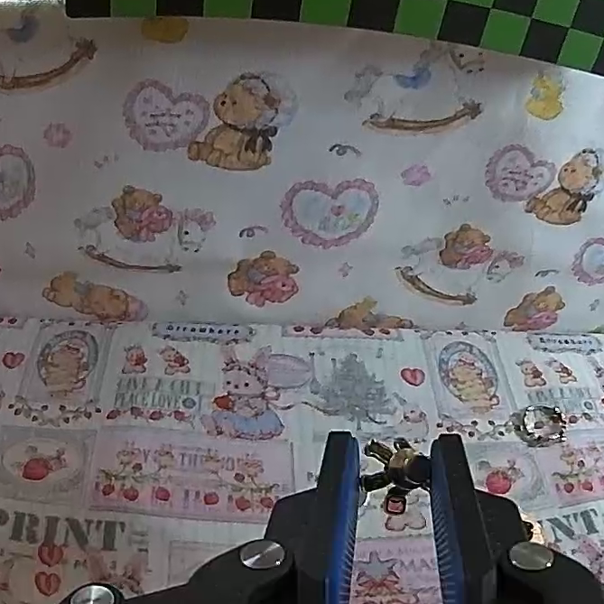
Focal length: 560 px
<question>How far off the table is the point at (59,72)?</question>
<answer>The point at (59,72) is 11.0cm above the table.</answer>
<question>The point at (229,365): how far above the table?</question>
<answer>Measured up from the table, the point at (229,365) is at 0.0cm.</answer>
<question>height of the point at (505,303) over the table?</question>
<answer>Measured up from the table, the point at (505,303) is at 1.6cm.</answer>
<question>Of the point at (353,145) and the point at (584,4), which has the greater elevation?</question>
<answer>The one that's higher is the point at (584,4).</answer>
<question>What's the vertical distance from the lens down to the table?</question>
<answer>The camera is 17.3cm above the table.</answer>
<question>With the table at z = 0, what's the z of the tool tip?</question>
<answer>The tool tip's height over the table is 6.2cm.</answer>
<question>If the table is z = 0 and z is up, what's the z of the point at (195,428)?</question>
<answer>The point at (195,428) is 0.0cm above the table.</answer>
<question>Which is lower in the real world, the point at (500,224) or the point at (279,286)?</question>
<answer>The one that's lower is the point at (279,286).</answer>
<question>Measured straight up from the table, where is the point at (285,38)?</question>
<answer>Relative to the table, the height of the point at (285,38) is 12.4cm.</answer>
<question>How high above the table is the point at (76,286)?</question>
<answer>Relative to the table, the height of the point at (76,286) is 1.7cm.</answer>
